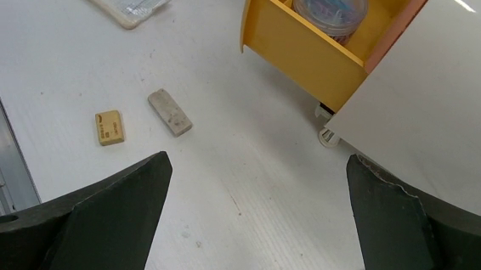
From the camera's perspective, should a hand pushing the grey eraser sideways away from the gripper start on its left or right side?
=> Right
Seen through the back of a slide of this image, which side holds the grey eraser, left or right?
=> Right
